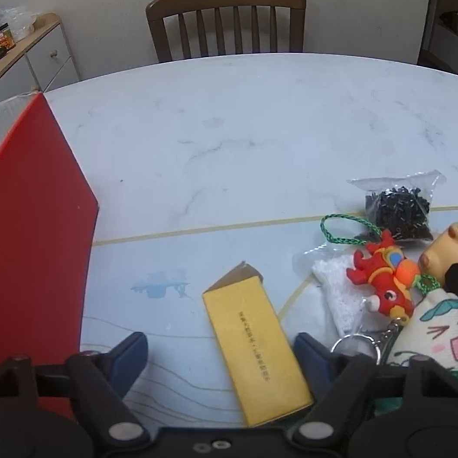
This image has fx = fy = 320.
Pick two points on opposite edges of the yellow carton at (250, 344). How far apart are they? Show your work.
Real span ~ 2.9 cm
Edges: (223, 354), (283, 332)
Span in the image = sqrt((283 - 223)**2 + (354 - 332)**2) = 64 px
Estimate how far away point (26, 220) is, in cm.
14.0
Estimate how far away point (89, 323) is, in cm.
18.9
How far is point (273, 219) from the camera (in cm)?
21.9
